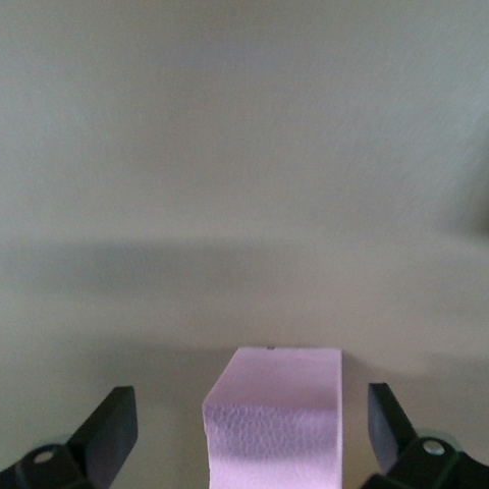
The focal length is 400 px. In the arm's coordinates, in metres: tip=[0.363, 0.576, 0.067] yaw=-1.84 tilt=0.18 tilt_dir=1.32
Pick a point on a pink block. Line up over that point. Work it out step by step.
Pink block: pixel (275, 414)
Where the gripper would land: (281, 334)
Offset right in the picture ≈ 0.008 m
Offset up in the picture ≈ -0.013 m
Picture right, in the arm's axes = (cos(yaw), sin(yaw)) = (cos(-1.84), sin(-1.84)) = (-0.266, -0.964)
Picture up, in the arm's axes = (-sin(yaw), cos(yaw)) = (0.964, -0.266)
Move = offset right · picture right + offset up · picture up = 0.008 · (-0.266, -0.964) + (-0.013) · (0.964, -0.266) = (-0.015, -0.004) m
Target = tip + move = (0.363, 0.576) + (-0.015, -0.004) = (0.348, 0.572) m
Distance to move = √((-0.015)² + (-0.004)²) = 0.016 m
Lined up already (within 0.02 m)? 0.016 < 0.02, so yes
